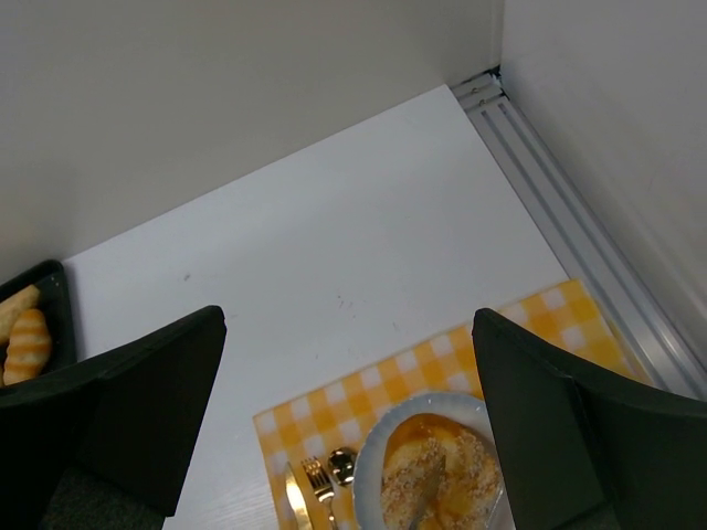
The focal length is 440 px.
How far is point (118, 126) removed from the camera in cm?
57.9

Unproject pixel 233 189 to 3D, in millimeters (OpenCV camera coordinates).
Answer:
(-224, -125, 749)

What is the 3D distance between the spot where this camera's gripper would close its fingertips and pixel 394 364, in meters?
0.421

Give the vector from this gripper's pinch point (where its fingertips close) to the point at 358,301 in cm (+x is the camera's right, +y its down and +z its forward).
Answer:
(-0.1, 3.8, 46.5)

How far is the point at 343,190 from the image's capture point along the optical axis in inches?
27.29

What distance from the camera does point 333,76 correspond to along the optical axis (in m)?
0.629

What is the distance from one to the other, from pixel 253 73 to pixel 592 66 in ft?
1.373

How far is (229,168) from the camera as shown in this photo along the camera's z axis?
72.1 cm

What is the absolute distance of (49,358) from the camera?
0.702 metres

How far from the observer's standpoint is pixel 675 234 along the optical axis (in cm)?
47.2

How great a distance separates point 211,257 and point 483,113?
50.4cm

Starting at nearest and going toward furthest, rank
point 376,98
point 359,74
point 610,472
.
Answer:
1. point 610,472
2. point 359,74
3. point 376,98

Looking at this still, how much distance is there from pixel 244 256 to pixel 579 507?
65.8cm

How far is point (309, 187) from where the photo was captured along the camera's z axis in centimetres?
71.0

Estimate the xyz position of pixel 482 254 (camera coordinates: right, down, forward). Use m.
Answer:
(0.163, -0.010, 0.597)

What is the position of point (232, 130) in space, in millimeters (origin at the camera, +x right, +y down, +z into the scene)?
(-198, -198, 653)

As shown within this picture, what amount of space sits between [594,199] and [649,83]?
0.215 m

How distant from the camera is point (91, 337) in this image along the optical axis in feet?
2.310

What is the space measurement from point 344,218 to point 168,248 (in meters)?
0.311

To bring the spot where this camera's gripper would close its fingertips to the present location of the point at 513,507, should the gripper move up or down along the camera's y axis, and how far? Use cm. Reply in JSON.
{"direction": "down", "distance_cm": 4.3}

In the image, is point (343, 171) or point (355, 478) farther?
point (343, 171)

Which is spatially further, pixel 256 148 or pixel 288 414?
pixel 256 148

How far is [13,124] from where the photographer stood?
52.7 centimetres

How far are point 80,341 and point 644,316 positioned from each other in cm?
83.7

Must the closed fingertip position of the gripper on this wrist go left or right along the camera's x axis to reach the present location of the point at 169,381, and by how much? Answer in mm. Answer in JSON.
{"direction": "left", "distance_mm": 44}

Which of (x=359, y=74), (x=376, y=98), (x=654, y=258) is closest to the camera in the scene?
(x=654, y=258)

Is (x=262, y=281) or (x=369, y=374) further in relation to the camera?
(x=262, y=281)
